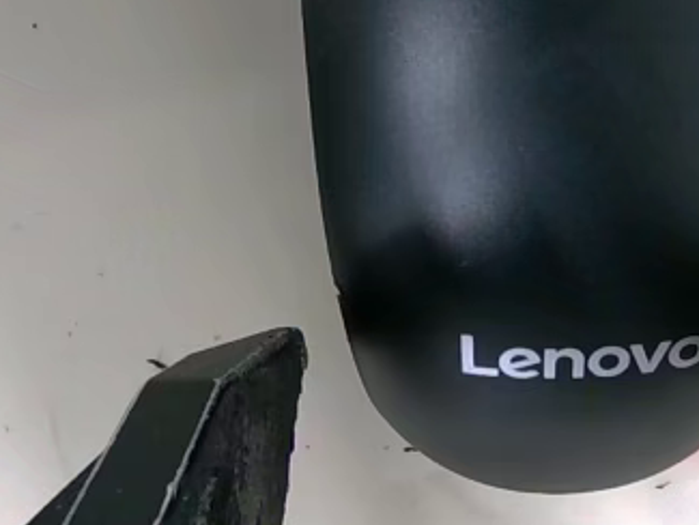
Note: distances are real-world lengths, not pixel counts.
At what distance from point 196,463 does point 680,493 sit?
0.07 meters

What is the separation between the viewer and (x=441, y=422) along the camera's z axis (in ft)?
0.31

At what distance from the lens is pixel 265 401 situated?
9.0 cm

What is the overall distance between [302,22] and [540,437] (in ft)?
0.19

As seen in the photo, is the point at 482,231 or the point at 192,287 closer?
the point at 482,231

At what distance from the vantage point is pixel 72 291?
12.4cm

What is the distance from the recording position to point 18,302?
12.6 centimetres

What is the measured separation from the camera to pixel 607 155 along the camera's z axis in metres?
0.08

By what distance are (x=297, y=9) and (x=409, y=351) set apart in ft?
0.16

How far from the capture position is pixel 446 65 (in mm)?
89

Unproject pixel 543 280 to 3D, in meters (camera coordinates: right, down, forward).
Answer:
(0.020, 0.002, 0.085)

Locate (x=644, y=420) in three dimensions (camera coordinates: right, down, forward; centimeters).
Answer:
(3.2, 1.7, 8.7)

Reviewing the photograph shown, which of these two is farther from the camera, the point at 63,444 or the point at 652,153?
the point at 63,444

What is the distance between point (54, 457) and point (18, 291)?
2.5 cm

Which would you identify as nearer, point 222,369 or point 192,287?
point 222,369

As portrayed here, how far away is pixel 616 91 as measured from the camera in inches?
3.27

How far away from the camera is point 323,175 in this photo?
10.3 centimetres

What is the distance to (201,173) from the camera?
0.383 ft

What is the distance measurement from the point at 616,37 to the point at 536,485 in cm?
5.1

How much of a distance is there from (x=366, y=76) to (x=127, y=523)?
0.05m

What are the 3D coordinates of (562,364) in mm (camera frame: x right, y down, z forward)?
(22, 11, 85)
